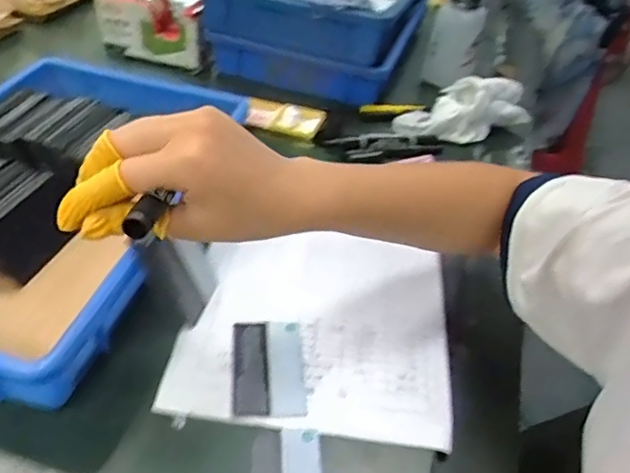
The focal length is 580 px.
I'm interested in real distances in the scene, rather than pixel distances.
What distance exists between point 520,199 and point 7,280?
0.403 metres

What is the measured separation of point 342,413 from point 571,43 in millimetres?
1481

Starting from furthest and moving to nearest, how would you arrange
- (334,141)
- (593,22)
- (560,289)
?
1. (593,22)
2. (334,141)
3. (560,289)

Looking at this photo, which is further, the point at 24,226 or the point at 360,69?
the point at 360,69

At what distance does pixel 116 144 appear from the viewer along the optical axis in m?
0.309

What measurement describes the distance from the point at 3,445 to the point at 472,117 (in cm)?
57.1

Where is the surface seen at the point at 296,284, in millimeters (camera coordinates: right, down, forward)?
(-17, 44, 536)

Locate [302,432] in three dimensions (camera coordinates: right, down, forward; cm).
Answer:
(-0.9, 13.3, 39.5)

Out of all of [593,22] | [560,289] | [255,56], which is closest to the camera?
[560,289]

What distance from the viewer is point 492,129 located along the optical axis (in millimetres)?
710

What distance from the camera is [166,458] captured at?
0.379 m

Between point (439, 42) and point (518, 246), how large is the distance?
0.443 metres

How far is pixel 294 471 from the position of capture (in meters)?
0.378

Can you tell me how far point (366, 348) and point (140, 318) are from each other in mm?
174

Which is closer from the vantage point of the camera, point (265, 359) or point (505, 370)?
point (265, 359)

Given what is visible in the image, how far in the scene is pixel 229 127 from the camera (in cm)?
33.6

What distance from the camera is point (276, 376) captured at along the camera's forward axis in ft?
1.404

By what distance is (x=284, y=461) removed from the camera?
381mm

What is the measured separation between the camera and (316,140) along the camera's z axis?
64.7 cm

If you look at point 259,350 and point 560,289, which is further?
point 259,350

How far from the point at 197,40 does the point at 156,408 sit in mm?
475

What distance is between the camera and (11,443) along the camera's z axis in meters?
0.368

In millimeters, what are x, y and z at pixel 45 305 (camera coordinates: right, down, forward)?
(-203, 52, 439)
